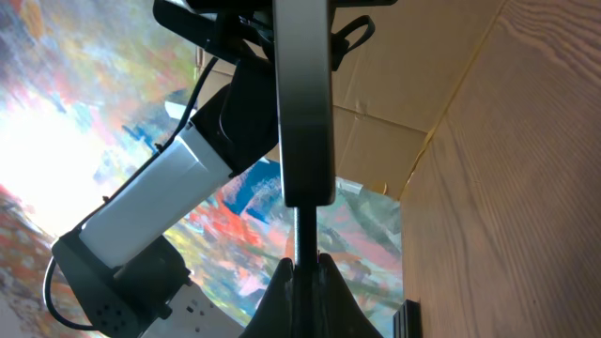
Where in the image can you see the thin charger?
(299, 230)

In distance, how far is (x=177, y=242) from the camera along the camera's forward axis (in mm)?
1216

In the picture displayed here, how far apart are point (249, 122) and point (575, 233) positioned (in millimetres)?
285

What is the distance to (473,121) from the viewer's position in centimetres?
51.4

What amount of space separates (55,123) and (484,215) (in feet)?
4.125

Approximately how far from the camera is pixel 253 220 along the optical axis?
103.4 cm

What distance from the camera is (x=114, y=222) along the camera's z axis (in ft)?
0.895

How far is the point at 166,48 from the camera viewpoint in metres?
0.779

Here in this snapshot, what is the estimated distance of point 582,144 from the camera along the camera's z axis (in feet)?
0.898

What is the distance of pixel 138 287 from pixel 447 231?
17.35 inches

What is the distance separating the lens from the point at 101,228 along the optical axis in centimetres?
27.6

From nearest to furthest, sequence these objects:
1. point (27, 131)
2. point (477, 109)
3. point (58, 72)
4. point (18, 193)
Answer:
point (477, 109) < point (58, 72) < point (27, 131) < point (18, 193)

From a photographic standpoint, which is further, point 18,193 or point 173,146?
point 18,193

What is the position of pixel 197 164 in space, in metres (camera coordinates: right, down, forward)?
(-0.079, -0.002, 0.241)

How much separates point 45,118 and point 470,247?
1282 millimetres

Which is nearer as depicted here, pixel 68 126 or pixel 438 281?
pixel 438 281

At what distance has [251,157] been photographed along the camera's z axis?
0.807 ft

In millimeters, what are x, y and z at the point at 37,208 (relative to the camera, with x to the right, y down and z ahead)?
(-1155, 184, 1337)
